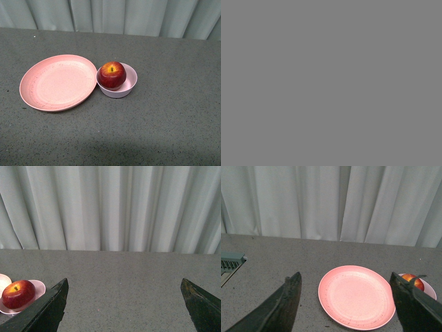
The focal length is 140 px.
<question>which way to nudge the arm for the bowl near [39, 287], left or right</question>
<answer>left</answer>
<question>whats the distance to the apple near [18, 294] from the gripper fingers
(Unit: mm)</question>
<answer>374 millimeters</answer>
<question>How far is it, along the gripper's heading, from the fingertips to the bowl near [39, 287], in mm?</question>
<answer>243 millimeters</answer>
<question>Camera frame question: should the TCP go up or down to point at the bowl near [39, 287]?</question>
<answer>down</answer>
